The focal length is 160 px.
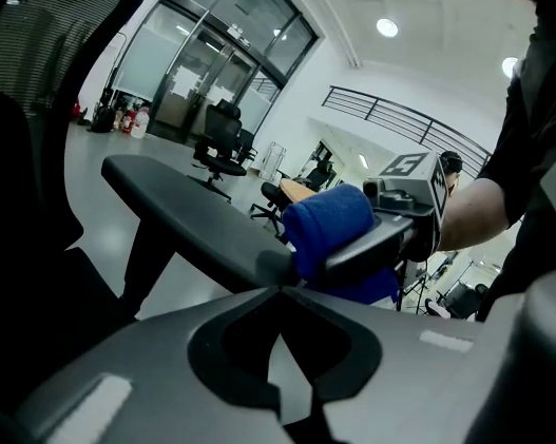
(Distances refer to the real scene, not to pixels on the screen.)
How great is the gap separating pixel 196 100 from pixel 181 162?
5.377ft

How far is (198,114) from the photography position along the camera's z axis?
2.80 meters

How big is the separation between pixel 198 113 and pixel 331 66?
3.95 meters

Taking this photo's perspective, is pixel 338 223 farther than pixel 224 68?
No

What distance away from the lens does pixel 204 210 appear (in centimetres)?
15.6

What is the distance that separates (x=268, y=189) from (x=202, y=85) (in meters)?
2.81

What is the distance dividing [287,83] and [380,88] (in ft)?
8.35

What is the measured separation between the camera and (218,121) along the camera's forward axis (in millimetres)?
1578

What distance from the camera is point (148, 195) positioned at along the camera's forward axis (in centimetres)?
12.5

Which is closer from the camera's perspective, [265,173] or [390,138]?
[390,138]

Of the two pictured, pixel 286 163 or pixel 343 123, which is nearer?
pixel 343 123

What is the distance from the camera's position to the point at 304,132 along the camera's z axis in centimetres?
442.3

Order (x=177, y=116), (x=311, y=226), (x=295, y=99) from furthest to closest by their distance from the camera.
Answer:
(x=295, y=99), (x=177, y=116), (x=311, y=226)

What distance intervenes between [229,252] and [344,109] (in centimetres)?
507.6

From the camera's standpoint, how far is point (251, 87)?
3036 millimetres

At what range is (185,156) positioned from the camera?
2.51 m

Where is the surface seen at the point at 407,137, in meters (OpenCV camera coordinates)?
(3.012, -1.905, 2.787)

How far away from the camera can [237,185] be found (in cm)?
284.4

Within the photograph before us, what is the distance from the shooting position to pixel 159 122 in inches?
95.93

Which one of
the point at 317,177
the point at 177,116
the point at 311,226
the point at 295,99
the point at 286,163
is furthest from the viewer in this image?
the point at 286,163

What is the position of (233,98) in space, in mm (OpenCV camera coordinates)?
(-1021, -2815, 2986)

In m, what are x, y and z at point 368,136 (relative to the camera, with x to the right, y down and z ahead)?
(2.250, -2.085, 3.311)

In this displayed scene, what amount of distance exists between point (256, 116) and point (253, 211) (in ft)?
9.60
